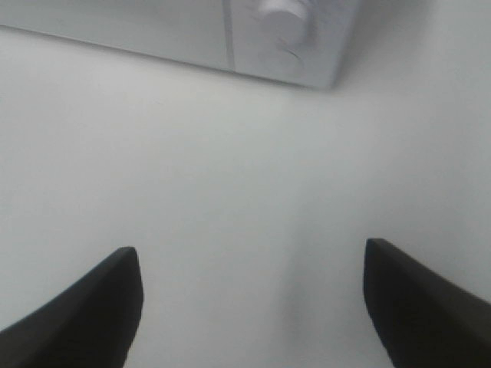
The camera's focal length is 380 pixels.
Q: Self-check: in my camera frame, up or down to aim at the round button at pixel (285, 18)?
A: Up.
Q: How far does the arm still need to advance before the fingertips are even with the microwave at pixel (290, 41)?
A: 7.9 inches.
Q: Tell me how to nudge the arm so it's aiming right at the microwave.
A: Right by 1.5 inches, up by 2.3 inches.
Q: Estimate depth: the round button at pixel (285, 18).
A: 10.6 inches.
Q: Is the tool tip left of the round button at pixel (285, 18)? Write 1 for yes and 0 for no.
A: 1
